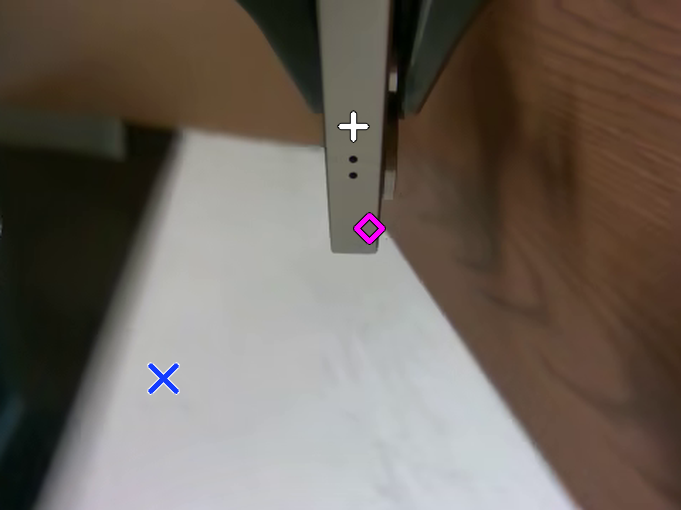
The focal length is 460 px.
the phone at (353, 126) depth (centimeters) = 8.0
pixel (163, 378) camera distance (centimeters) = 40.8
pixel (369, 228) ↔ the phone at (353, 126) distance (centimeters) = 2.8
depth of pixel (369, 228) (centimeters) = 10.2
